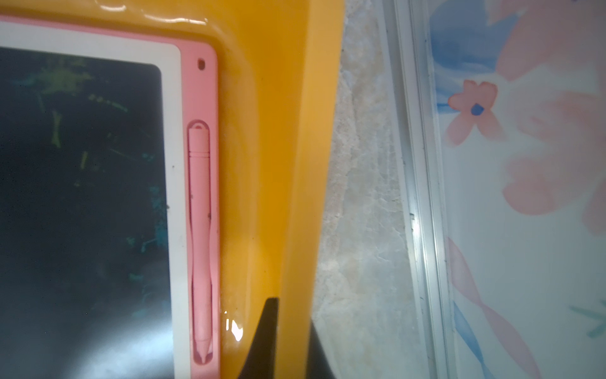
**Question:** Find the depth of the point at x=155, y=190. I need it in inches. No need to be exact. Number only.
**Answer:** 4

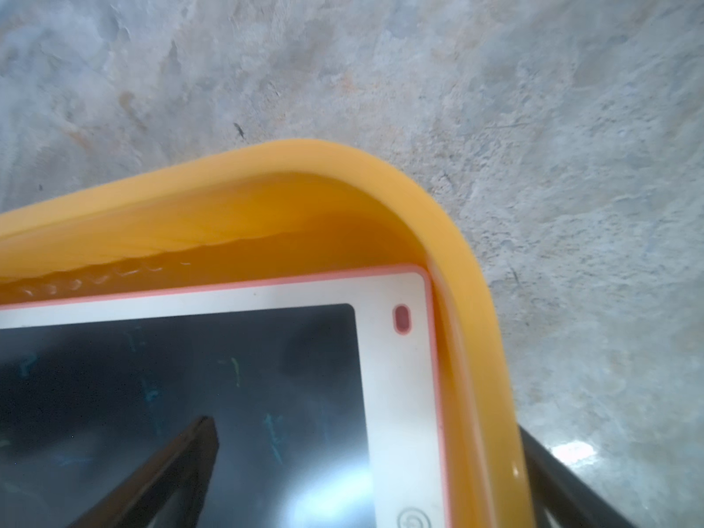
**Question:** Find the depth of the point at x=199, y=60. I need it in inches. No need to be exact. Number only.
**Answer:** 6

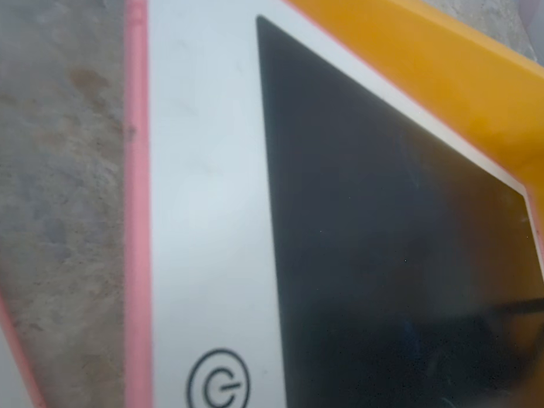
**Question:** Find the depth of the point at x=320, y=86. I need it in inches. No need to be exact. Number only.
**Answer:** 4

